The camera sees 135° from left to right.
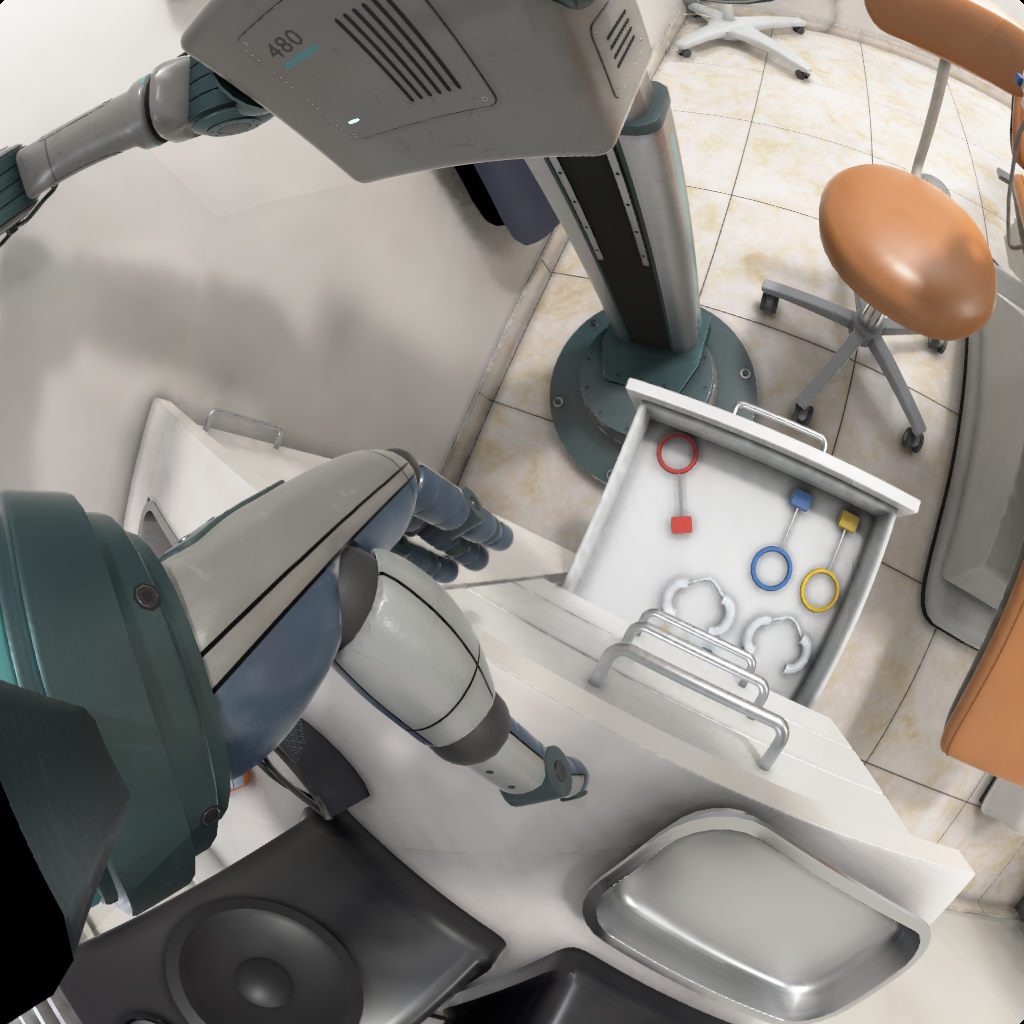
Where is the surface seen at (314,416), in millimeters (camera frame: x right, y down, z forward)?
(-385, -186, 774)

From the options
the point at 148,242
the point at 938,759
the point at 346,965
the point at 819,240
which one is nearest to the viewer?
the point at 346,965

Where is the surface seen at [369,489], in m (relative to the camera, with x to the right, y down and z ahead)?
(-0.033, -0.005, 0.097)

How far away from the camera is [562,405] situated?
43.64 inches

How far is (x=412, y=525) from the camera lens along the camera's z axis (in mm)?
171

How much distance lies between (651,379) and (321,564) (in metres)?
0.954

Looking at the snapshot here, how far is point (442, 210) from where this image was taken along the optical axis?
788 millimetres

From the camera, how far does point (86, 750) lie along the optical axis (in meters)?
0.017

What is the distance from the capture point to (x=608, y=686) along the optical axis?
11.49 inches

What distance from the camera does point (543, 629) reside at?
0.365 m

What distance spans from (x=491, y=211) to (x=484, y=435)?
2.056ft

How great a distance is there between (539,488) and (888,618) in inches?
38.76

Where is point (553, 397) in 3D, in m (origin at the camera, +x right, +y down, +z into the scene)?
(0.110, -0.303, 1.121)

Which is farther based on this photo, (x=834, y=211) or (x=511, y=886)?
(x=834, y=211)

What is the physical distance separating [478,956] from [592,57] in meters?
0.546

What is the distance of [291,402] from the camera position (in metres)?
0.715

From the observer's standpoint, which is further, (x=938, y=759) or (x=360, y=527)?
(x=938, y=759)

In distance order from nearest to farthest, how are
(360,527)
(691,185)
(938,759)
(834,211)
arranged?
(360,527) < (834,211) < (938,759) < (691,185)

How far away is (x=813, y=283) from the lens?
878 mm

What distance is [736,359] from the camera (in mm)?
927

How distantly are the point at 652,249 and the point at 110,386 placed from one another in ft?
2.706

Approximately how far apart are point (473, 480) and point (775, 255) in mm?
1118
